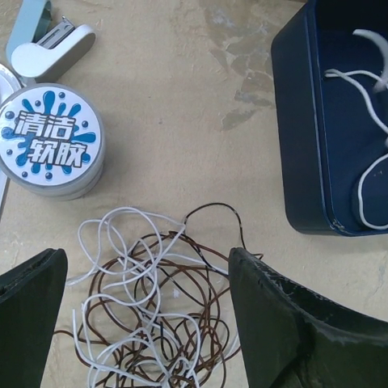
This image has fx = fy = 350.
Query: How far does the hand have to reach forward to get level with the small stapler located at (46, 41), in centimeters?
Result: 17.2 centimeters.
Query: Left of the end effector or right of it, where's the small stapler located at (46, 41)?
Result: Left.
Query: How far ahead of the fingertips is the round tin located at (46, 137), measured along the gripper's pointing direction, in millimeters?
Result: 78 millimeters.
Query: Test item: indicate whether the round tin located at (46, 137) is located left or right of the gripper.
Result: Left.
